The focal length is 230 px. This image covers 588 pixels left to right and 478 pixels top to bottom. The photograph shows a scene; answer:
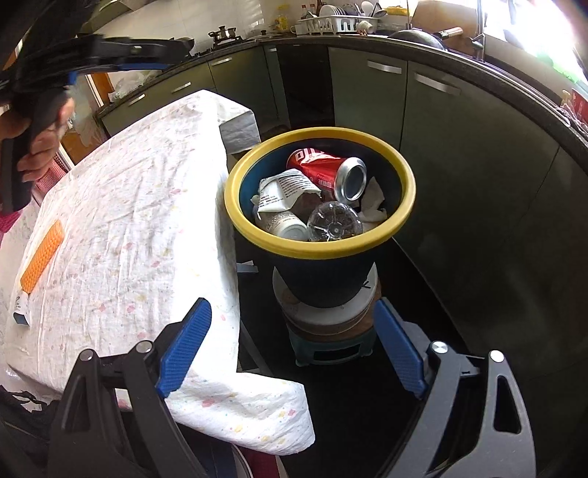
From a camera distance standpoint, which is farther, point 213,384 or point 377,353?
point 377,353

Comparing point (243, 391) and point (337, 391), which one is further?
point (337, 391)

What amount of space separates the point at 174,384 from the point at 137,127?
56.2cm

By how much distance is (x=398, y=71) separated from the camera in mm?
417

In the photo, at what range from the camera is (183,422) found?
0.327 feet

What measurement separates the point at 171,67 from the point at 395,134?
161.8 centimetres

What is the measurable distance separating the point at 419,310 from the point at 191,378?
84.3 cm

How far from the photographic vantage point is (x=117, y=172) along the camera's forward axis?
29.2cm

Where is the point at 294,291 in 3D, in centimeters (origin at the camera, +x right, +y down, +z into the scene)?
(0.6, 9.2, 41.0)

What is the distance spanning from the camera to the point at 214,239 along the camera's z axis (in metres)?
0.219

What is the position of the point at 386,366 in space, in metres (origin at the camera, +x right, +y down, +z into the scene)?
(0.334, 0.437, 0.657)

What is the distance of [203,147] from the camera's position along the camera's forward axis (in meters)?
0.268

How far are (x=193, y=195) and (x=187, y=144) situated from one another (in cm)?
12.7

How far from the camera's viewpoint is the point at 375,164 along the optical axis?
0.999 ft

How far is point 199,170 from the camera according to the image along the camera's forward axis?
0.774 ft

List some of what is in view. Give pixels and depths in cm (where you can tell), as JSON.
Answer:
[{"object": "tabletop", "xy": [146, 205], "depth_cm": 20.8}, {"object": "clear plastic bottle", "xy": [334, 222]}, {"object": "white paper cup", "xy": [287, 228], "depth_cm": 25.2}, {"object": "small printed packet", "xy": [20, 307]}, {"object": "dark kitchen counter", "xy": [466, 66]}, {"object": "red drink can", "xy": [323, 167], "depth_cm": 27.7}]

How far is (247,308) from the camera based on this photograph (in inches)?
34.43
